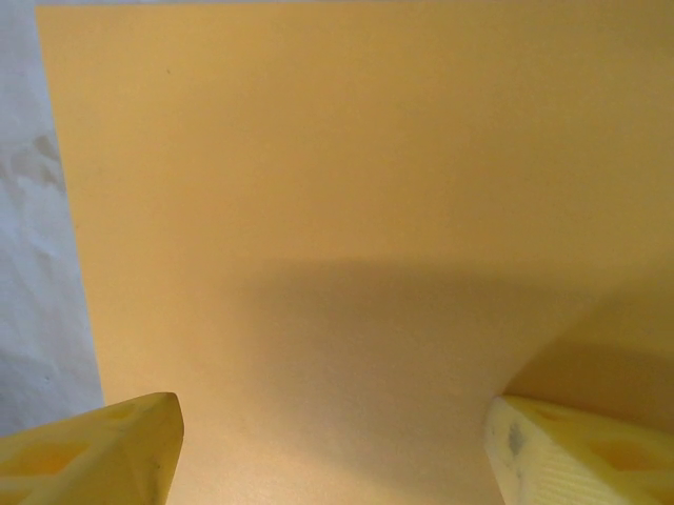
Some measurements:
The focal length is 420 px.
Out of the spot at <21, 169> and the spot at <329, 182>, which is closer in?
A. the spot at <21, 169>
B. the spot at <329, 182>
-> B
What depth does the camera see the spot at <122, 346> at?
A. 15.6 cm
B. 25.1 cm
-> A
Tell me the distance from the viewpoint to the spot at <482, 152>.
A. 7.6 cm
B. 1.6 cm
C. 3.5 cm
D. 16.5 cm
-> A
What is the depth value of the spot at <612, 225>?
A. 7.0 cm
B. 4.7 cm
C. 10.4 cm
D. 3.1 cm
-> A
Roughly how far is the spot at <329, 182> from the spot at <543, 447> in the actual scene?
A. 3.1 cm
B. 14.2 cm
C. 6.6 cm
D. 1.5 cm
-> C
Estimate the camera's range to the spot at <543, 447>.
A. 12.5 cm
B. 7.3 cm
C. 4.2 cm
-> B
